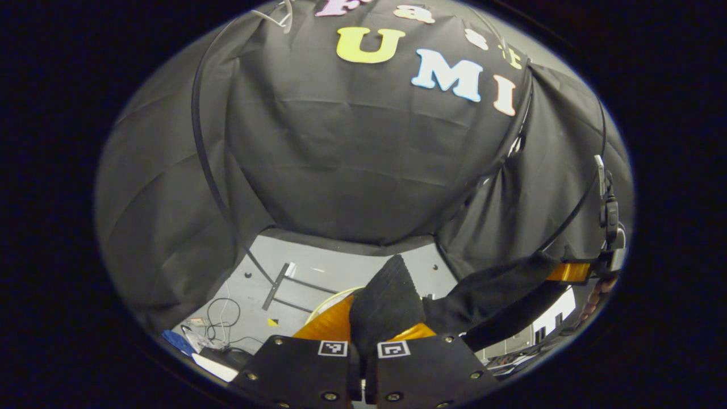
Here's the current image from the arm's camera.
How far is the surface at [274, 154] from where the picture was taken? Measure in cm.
77.2 cm.
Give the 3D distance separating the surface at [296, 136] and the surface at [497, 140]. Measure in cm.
103.0 cm.
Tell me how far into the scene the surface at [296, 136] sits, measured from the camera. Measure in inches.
29.1 in.
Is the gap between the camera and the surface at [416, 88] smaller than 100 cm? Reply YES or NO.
YES.
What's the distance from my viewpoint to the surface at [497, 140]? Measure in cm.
72.1 cm.
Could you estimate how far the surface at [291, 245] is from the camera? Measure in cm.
98.3 cm.
